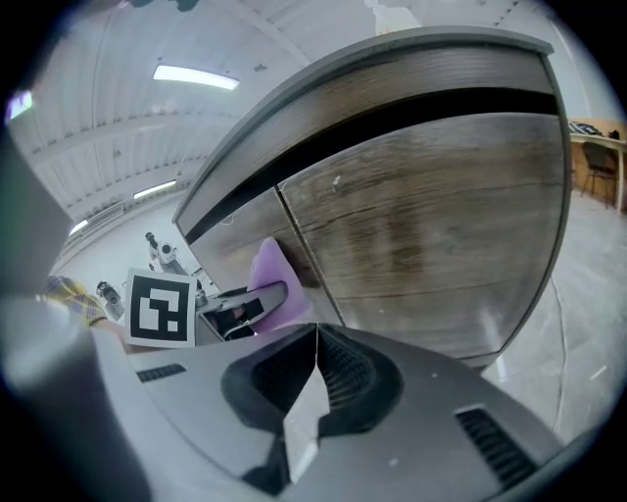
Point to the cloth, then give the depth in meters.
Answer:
(271, 275), 0.212 meters

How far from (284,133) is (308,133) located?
0.03 metres

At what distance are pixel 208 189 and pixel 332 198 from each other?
0.23 metres

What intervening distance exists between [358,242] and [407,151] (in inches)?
4.50

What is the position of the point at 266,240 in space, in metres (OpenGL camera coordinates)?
(-0.075, 0.016, -0.218)

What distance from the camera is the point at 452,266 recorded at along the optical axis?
147mm

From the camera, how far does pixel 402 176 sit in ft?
0.41

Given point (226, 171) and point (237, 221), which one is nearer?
point (226, 171)

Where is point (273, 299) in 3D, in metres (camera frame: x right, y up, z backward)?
(-0.058, -0.065, -0.192)

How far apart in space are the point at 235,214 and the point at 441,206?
291 mm

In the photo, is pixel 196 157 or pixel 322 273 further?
pixel 196 157

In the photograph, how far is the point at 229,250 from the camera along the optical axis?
294 millimetres

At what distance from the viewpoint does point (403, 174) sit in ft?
0.41

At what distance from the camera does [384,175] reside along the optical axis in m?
0.13

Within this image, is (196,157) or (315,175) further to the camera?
(196,157)

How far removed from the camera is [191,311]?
103 millimetres

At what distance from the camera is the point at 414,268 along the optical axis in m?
0.17

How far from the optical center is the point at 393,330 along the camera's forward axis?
0.24 m
